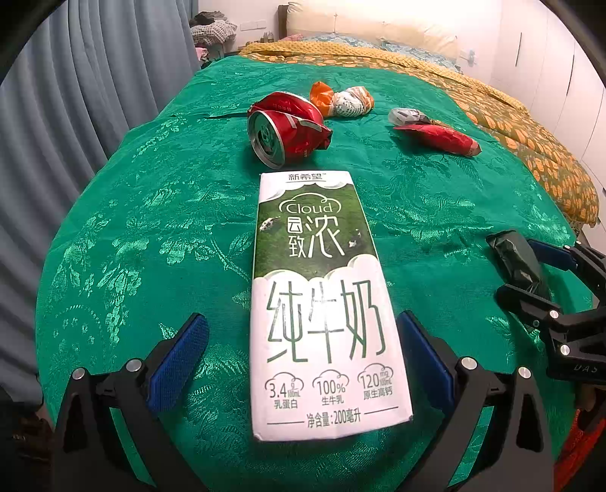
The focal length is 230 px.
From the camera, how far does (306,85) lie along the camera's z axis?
1.204 ft

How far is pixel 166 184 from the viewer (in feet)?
0.600

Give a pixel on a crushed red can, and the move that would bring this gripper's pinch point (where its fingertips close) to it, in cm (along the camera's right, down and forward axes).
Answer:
(287, 128), offset (-1.1, -12.8, 2.3)

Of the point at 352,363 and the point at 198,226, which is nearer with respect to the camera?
the point at 352,363

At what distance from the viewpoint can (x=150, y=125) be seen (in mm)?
267

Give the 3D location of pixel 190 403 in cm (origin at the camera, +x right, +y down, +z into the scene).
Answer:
(-5.4, 7.2, 8.5)

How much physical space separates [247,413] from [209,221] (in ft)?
0.406

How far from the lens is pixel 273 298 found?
0.248ft

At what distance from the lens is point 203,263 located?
133mm

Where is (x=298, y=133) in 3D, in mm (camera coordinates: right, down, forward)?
(-4, -89, 157)

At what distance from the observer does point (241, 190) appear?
0.172 metres

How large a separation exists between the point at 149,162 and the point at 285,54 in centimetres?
94.5

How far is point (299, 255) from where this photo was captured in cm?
8.6

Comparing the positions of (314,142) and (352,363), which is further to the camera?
(314,142)

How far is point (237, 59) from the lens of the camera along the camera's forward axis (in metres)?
0.479

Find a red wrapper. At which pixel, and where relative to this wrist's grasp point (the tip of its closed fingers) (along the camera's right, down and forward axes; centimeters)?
(439, 138), offset (15.8, -16.7, 7.9)

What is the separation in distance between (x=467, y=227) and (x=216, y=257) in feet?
0.595

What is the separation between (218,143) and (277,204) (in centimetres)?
17.8

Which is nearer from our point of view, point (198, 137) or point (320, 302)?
point (320, 302)
